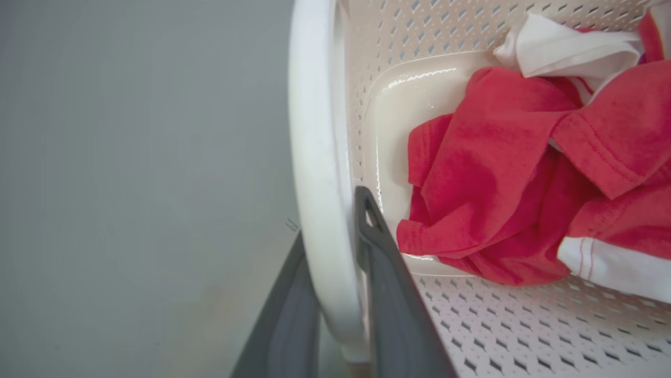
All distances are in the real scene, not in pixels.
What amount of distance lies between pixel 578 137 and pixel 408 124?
3.90 inches

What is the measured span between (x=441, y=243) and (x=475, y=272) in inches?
1.82

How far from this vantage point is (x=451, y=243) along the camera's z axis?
147 mm

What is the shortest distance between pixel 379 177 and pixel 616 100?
13.3 cm

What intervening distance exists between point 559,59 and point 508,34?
0.115 ft

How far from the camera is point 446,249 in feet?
0.489

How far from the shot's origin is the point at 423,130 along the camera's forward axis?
0.173m

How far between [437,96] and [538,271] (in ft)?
0.428

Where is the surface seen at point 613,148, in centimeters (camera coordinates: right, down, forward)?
(12.6, -1.8, 10.9)

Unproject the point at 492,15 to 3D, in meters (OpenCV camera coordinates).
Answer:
(0.097, -0.107, 0.150)

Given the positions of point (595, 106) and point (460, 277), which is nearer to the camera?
point (595, 106)

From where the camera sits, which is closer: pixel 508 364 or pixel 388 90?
pixel 508 364

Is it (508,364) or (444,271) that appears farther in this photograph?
(444,271)

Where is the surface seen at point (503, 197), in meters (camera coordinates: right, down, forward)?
(0.086, 0.004, 0.129)

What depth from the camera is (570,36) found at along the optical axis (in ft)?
0.456

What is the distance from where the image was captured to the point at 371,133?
0.196 meters

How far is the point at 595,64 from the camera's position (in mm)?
132

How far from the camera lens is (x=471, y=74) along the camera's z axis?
178 mm

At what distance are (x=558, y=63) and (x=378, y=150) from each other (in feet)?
0.398

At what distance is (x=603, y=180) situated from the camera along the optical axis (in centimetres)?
11.1

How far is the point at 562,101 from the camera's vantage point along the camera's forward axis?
0.480 ft
